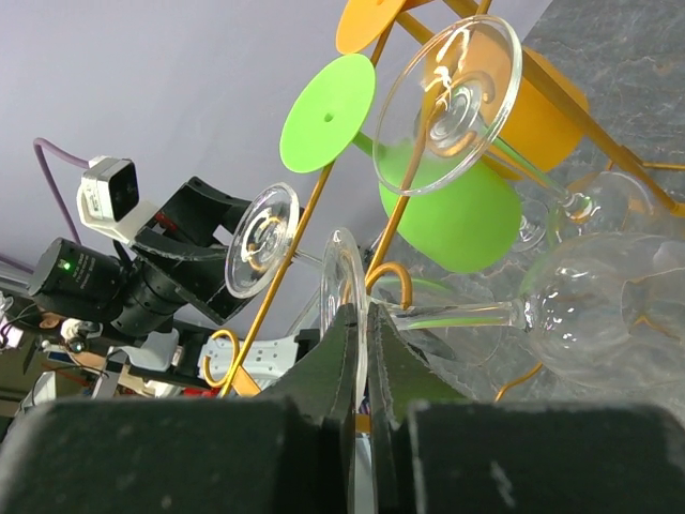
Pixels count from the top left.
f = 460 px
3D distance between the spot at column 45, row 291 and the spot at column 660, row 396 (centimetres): 52.4
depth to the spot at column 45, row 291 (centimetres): 39.9
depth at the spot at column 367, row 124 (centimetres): 25.3
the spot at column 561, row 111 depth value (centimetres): 29.1
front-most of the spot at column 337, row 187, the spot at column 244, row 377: spot at column 244, row 377
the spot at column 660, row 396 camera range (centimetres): 36.9
